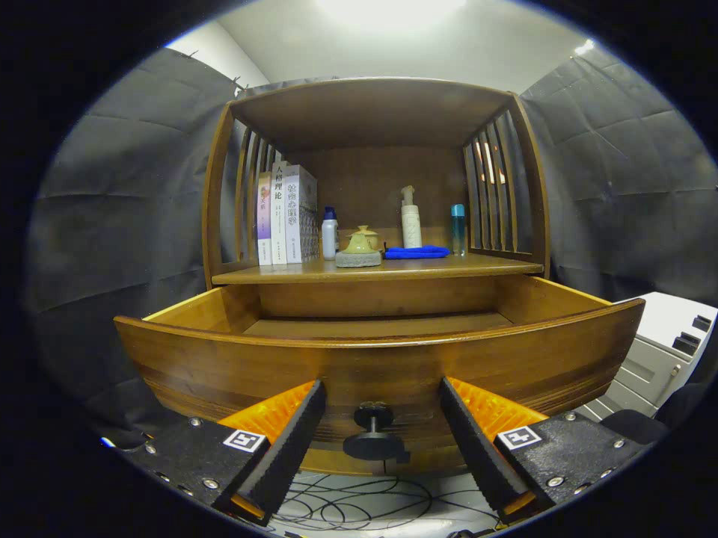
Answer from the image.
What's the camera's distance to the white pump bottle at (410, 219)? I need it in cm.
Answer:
From the viewpoint of this photo, the white pump bottle at (410, 219) is 56.3 centimetres away.
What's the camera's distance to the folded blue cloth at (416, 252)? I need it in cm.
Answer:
From the viewpoint of this photo, the folded blue cloth at (416, 252) is 49.2 centimetres away.
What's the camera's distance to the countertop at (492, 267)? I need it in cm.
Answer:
From the viewpoint of this photo, the countertop at (492, 267) is 31.1 centimetres away.
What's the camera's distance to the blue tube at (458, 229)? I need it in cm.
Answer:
From the viewpoint of this photo, the blue tube at (458, 229) is 55.4 centimetres away.
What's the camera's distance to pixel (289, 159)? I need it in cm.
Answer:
From the viewpoint of this photo, pixel (289, 159) is 64.5 centimetres away.
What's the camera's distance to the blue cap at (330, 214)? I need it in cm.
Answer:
From the viewpoint of this photo, the blue cap at (330, 214) is 54.6 centimetres away.
